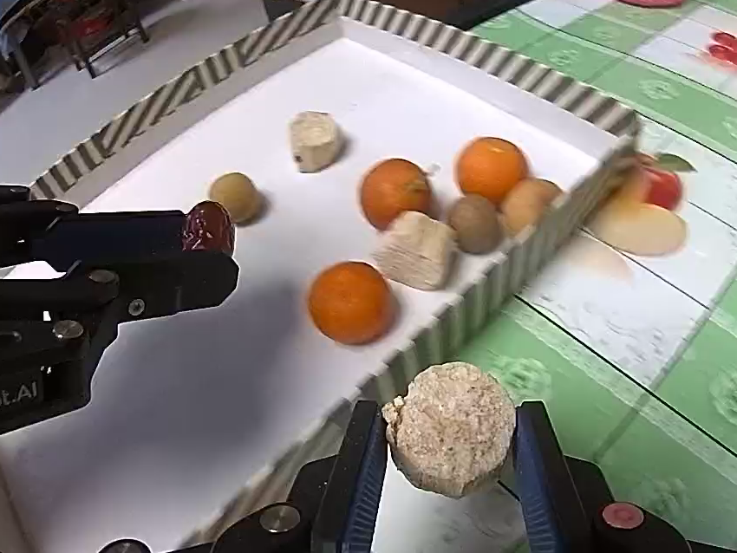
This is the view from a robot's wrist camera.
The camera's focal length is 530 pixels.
Planning a pinch grasp on the beige crumbly chunk @ x=453, y=419: how wide is it? Tell me briefly.
Just about 2.9 cm.
how far between the orange @ x=492, y=165 and the white tray @ x=207, y=412
Tell me briefly.
Looks like 15.1 cm.
Which of the orange @ x=492, y=165 and the beige crumbly chunk @ x=453, y=419 is at the front, depth-wise? Tell me briefly.
Going with the beige crumbly chunk.
